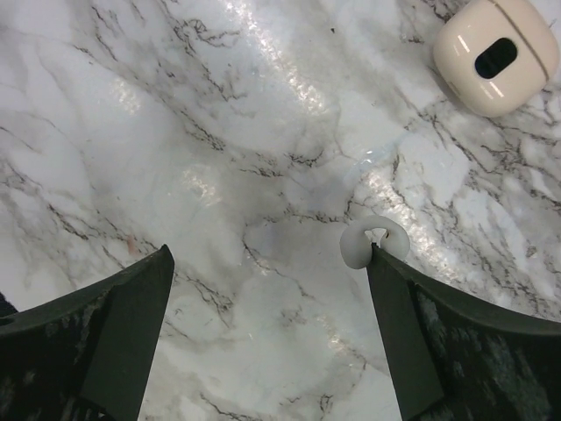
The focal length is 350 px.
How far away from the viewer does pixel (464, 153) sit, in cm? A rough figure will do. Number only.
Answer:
18
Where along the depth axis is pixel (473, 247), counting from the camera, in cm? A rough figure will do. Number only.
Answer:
19
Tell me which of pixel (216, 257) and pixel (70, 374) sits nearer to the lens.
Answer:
pixel (70, 374)
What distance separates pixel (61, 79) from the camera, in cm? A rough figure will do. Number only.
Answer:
19
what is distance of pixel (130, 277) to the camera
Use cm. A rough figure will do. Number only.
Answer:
11
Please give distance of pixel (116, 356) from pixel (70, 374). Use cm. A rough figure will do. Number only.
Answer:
2
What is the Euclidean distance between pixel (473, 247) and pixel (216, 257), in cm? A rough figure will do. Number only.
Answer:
15
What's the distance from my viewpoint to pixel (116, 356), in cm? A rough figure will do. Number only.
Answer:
10
